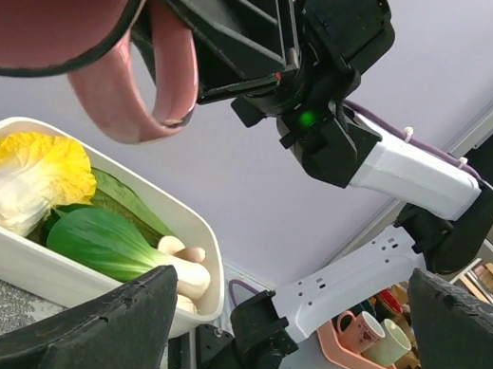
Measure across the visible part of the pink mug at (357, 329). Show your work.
Real size ≈ 9.0 cm
Opposite edges: (338, 341), (374, 319)
Size in pixels = √((374 − 338)² + (341 − 319)²) = 42 px
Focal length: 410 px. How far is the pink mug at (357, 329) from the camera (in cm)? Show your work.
Depth = focal length × real size / size in pixels = 410 × 9.0 / 42 = 87.9 cm
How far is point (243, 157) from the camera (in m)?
0.753
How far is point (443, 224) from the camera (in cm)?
48.2
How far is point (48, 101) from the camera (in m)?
0.620
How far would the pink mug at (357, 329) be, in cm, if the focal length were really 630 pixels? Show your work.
Depth = focal length × real size / size in pixels = 630 × 9.0 / 42 = 135.0 cm
